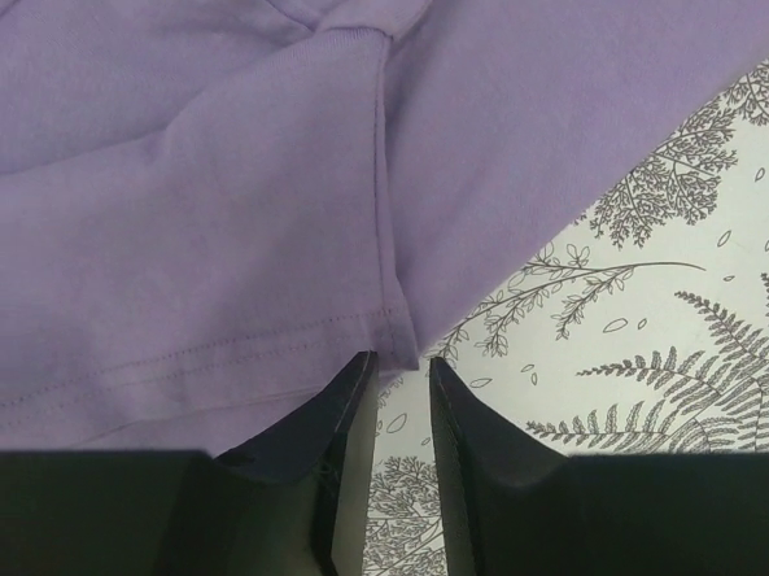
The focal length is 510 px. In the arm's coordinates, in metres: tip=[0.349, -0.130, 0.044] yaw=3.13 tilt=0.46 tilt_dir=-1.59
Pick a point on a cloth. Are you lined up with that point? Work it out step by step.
Cloth: at (263, 184)
Going straight down, the gripper lands at: (400, 352)
Offset right in the image ≈ -0.036 m
Offset up in the image ≈ 0.052 m
Image right, in the arm's axes = (cos(yaw), sin(yaw)) = (cos(3.13), sin(3.13)) = (-1.000, 0.012)
Image up, in the arm's axes = (-sin(yaw), cos(yaw)) = (-0.012, -1.000)
Move = offset right × image right + offset up × image up = -0.036 × (-1.000, 0.012) + 0.052 × (-0.012, -1.000) = (0.035, -0.052) m
Goal = tip + move = (0.349, -0.130) + (0.035, -0.052) = (0.384, -0.182) m
Distance to move = √(0.035² + (-0.052)²) = 0.063 m
Lined up (within 0.02 m)? 0.063 ≥ 0.02, so no
